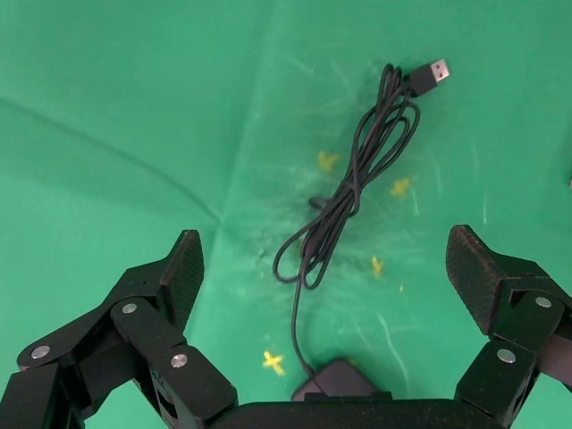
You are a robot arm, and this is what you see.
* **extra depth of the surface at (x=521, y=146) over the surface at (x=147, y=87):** 5 centimetres
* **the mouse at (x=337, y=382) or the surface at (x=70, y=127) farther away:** the mouse at (x=337, y=382)
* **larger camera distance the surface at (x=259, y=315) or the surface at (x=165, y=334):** the surface at (x=259, y=315)
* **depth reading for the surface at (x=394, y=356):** 30 centimetres
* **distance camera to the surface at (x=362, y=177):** 25 centimetres
